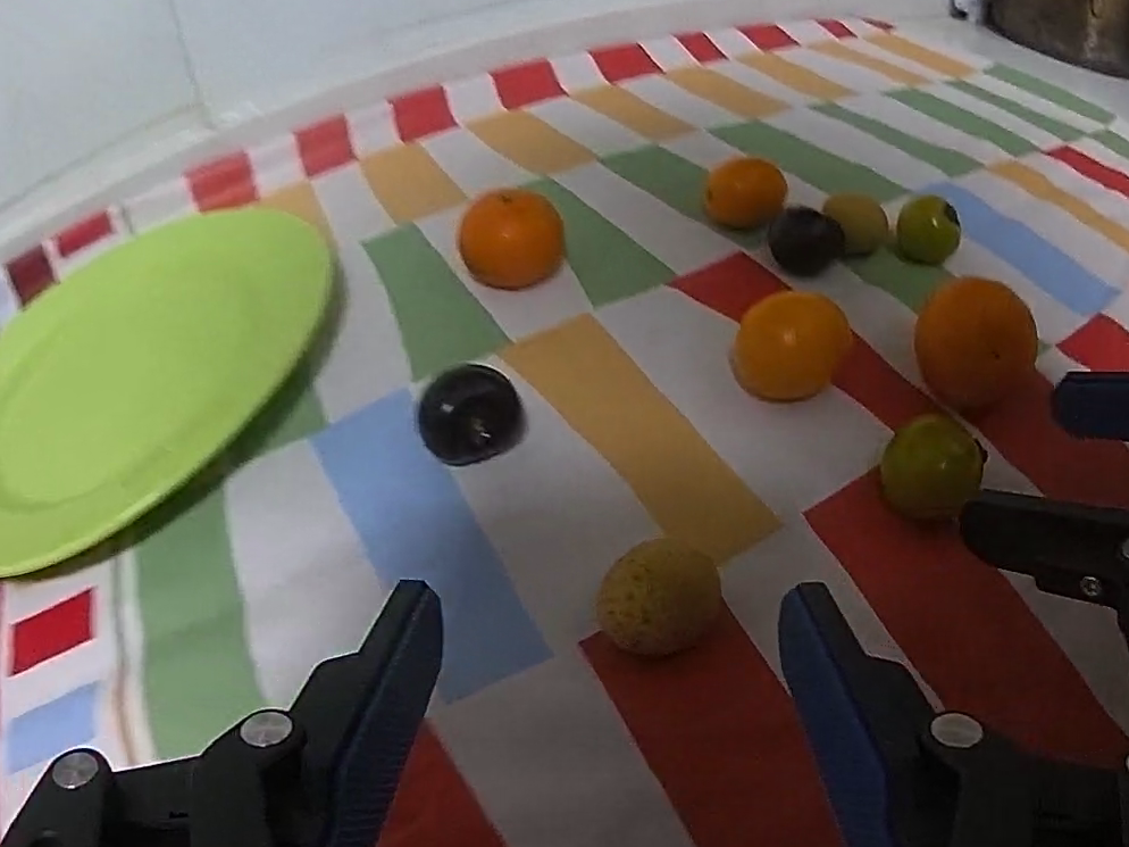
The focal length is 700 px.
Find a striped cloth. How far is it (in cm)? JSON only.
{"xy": [685, 794], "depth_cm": 13.1}
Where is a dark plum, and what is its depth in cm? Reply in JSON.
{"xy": [467, 415], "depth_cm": 18.9}
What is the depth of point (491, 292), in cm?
26.3
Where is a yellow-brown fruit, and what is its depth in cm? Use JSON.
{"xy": [658, 597], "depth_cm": 14.4}
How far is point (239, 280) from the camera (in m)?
0.276
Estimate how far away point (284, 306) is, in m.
0.247
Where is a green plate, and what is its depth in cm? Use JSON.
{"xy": [125, 390], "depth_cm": 23.6}
